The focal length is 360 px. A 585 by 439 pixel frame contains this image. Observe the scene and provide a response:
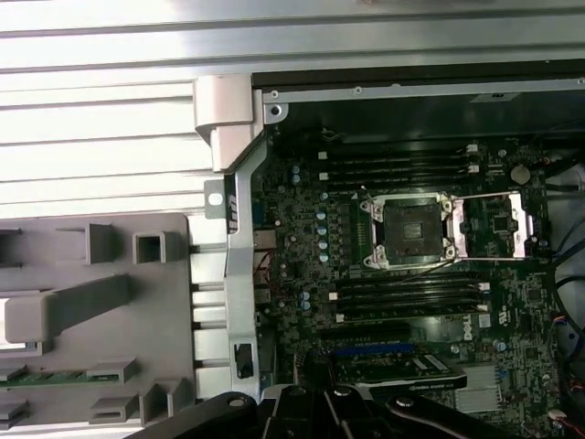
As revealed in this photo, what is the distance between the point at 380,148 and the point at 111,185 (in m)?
0.282

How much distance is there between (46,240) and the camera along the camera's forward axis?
371mm

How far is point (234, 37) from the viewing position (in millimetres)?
383

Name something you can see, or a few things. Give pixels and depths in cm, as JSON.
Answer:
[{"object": "socket", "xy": [407, 228], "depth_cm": 36.2}, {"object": "motherboard", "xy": [301, 274], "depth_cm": 36.1}]

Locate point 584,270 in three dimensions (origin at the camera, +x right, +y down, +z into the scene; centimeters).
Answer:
(31.1, 4.9, 38.0)

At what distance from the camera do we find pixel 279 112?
0.218 meters

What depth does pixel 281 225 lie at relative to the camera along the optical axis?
362mm

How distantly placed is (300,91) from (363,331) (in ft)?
0.806

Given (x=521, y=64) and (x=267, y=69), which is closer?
(x=521, y=64)

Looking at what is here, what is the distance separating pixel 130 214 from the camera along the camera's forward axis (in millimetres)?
379

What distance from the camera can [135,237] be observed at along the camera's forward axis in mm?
334

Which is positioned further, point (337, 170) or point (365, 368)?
point (337, 170)

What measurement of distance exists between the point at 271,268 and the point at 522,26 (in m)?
0.370

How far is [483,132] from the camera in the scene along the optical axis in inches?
13.74

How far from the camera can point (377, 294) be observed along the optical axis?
360 mm

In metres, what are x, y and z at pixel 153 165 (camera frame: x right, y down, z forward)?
(-0.145, -0.062, 0.380)

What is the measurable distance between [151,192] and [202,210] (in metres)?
0.057

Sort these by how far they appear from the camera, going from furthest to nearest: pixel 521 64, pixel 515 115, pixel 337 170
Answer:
pixel 337 170 → pixel 515 115 → pixel 521 64
